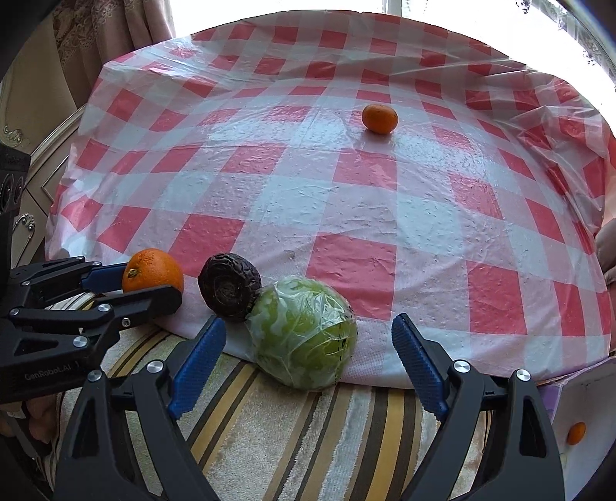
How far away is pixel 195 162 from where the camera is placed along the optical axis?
0.770 ft

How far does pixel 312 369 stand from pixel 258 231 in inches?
4.31

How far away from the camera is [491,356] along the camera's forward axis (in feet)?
0.362

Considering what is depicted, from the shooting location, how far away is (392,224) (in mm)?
169

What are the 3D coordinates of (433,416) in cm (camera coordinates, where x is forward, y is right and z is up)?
(10.2, 7.3, -9.4)

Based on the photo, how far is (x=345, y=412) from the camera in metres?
0.106

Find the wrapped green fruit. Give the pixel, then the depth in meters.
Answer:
(304, 335), 0.100 meters

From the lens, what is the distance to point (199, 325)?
0.134 m

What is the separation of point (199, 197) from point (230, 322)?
0.420ft

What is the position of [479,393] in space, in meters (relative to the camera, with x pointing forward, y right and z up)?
(0.053, 0.056, -0.045)

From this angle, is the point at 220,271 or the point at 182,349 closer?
the point at 182,349

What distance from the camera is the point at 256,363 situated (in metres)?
0.123

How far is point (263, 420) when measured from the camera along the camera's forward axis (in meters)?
0.101

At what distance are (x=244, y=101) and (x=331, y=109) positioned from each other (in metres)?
0.158

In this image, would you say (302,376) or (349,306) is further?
(349,306)

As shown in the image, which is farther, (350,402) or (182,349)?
(350,402)

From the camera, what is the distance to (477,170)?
0.685 feet

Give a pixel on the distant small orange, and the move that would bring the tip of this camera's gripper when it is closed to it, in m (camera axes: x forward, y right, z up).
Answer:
(380, 118), offset (0.092, 0.077, 0.187)

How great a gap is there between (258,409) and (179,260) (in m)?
0.122

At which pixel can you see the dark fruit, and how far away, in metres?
(230,286), 0.124 metres
